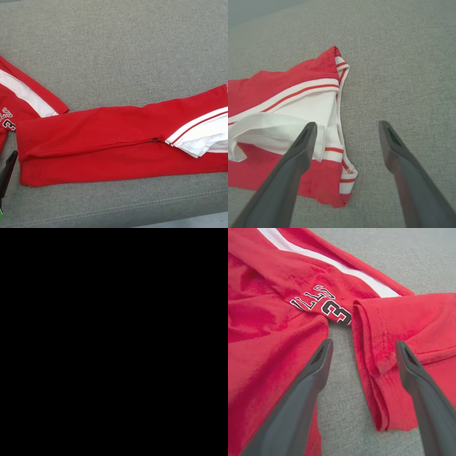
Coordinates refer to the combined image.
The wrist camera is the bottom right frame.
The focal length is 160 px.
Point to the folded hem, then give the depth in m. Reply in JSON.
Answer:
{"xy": [376, 361], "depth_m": 0.135}

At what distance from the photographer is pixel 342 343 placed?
15.9cm

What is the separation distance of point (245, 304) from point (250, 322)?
16 millimetres

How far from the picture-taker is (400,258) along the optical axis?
0.24 meters

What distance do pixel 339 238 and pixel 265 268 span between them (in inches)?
6.48

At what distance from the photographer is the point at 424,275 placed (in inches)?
9.09

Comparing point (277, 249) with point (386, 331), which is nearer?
point (386, 331)

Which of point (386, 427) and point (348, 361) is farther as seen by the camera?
point (348, 361)

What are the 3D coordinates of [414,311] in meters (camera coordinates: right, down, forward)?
(0.078, -0.033, 0.159)

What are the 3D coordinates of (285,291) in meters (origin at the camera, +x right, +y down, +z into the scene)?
(-0.053, -0.048, 0.150)

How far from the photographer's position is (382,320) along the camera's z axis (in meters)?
0.14

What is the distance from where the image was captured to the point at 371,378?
0.14 metres

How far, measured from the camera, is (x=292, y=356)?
12.3cm

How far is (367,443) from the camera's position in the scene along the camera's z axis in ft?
0.43

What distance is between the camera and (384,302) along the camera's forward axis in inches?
5.92

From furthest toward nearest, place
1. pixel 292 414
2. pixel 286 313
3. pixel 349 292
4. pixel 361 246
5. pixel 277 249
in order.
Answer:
pixel 361 246
pixel 277 249
pixel 349 292
pixel 286 313
pixel 292 414

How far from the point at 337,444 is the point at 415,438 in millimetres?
74

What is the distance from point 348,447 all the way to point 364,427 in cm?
2.1
